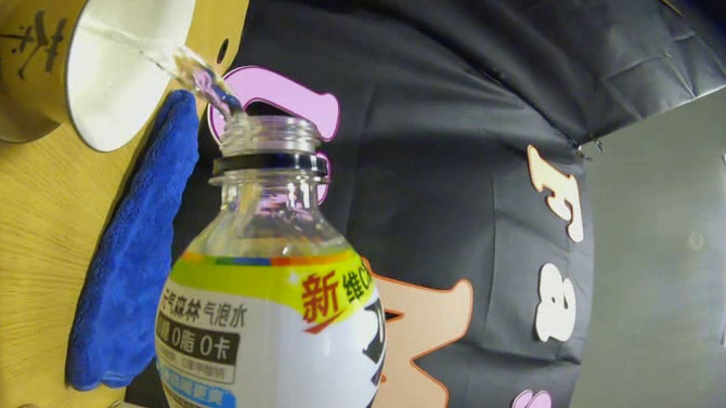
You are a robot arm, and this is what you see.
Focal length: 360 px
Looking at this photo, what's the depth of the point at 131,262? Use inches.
11.4
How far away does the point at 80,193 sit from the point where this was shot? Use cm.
20.5
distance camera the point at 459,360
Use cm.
67.3
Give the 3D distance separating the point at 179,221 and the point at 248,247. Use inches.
24.9
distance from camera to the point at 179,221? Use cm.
60.9
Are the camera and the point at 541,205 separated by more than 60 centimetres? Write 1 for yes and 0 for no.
1
